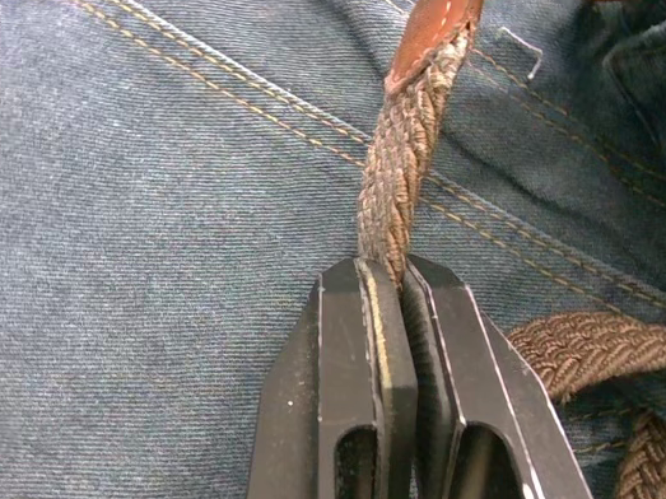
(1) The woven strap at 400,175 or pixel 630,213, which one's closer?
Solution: The woven strap at 400,175
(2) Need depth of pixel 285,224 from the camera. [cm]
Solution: 12.6 cm
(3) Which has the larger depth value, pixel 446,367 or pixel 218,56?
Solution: Pixel 218,56
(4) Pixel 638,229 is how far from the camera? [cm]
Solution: 12.3 cm
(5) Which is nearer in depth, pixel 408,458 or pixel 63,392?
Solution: Pixel 408,458
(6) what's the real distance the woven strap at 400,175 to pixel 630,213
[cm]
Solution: 7.9 cm
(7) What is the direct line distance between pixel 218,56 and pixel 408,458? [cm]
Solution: 11.8 cm
